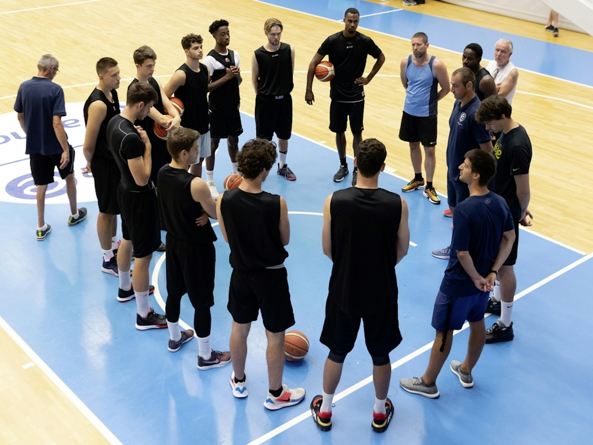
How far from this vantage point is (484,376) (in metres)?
5.71

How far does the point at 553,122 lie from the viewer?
11.5 m

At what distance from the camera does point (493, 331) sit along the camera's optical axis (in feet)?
20.2

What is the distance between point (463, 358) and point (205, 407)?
2429 mm

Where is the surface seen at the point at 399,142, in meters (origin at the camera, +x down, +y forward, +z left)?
(-1.34, 10.58, -1.74)

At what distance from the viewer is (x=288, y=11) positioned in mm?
18921

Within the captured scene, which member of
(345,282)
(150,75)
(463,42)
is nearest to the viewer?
(345,282)

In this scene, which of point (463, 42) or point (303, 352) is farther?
point (463, 42)

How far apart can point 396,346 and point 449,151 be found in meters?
2.92

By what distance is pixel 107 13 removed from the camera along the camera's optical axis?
1812 centimetres

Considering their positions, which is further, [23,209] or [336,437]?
[23,209]

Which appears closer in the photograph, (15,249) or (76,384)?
(76,384)

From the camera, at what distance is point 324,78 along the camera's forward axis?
29.3ft

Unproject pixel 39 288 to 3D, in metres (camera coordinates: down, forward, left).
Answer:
(0.71, 6.76, 2.77)

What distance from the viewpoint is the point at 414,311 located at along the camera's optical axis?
21.5 ft

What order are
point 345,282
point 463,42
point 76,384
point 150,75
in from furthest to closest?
point 463,42 > point 150,75 > point 76,384 > point 345,282

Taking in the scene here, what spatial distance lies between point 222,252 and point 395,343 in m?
3.31

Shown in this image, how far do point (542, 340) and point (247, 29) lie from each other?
12890mm

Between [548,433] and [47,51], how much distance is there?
13.5 meters

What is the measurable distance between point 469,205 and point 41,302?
4.46 m

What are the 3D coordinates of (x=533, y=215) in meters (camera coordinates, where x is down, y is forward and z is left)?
(-0.09, 8.47, -3.20)

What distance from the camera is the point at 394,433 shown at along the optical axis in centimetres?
507

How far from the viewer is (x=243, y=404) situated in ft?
17.4
